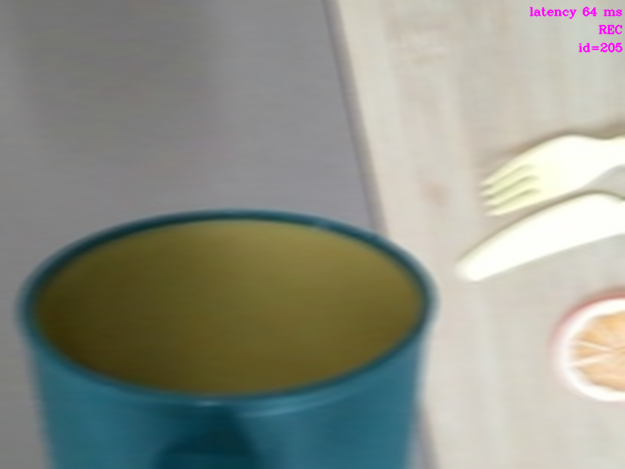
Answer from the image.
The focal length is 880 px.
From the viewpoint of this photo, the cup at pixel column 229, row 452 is 14.4 cm away.
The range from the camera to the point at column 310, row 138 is 41.2 cm.
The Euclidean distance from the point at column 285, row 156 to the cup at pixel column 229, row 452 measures 27.9 cm.
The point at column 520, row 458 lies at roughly 45.9 cm from the camera.
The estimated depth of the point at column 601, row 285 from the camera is 42.6 cm.
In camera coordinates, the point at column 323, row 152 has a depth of 41.5 cm.
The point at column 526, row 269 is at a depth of 42.2 cm.
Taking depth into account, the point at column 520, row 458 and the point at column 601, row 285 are 10.3 cm apart.
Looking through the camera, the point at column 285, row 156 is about 41.4 cm away.
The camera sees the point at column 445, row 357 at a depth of 43.7 cm.
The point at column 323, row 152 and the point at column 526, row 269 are 11.1 cm apart.
